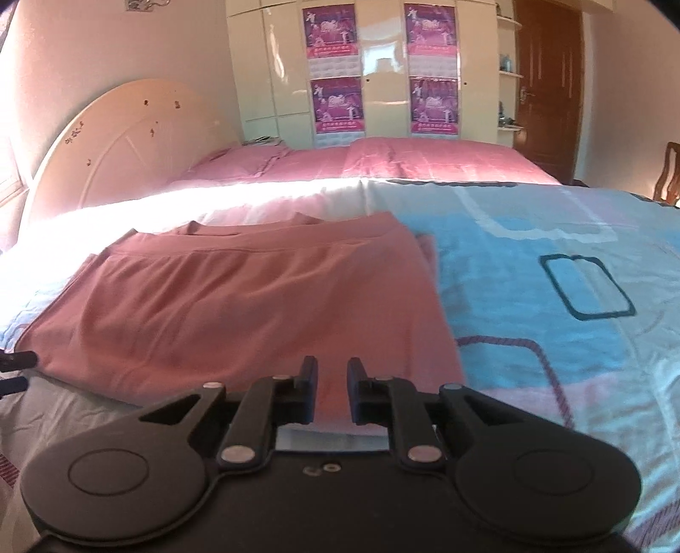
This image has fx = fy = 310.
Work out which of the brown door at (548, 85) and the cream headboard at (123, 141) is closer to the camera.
the cream headboard
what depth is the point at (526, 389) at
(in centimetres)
19.4 centimetres
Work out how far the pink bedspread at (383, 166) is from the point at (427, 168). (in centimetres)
19.2 centimetres
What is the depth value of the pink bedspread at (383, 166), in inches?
51.1 inches
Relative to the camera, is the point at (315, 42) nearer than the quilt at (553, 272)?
no
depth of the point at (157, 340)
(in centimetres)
25.1 centimetres
